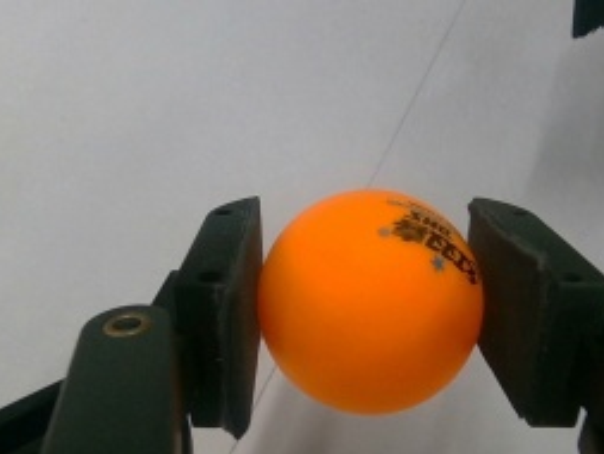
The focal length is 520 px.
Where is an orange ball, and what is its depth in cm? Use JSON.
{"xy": [371, 285], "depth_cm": 8.1}
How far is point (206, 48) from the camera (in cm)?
20.5
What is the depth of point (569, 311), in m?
0.080
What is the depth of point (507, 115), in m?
0.209
